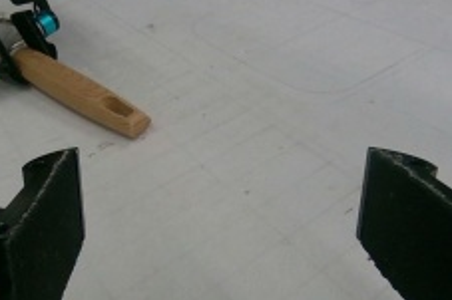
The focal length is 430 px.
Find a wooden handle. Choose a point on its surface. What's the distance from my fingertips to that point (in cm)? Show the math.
Where the fingertips would meet: pixel (210, 185), depth ≈ 11.2 cm
Wooden handle: pixel (66, 86), depth ≈ 25.9 cm
Ahead = object depth - fingertip depth = 25.9 - 11.2 = 14.7 cm
Right of the fingertips ≈ -7.5 cm
Down from the fingertips ≈ -5.1 cm
Total distance = √(ahead² + right² + down²) = √(14.7² + (-7.5)² + (-5.1)²) = 17.3 cm
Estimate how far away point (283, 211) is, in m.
0.189
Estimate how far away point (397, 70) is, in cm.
26.0
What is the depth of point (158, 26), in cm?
34.3
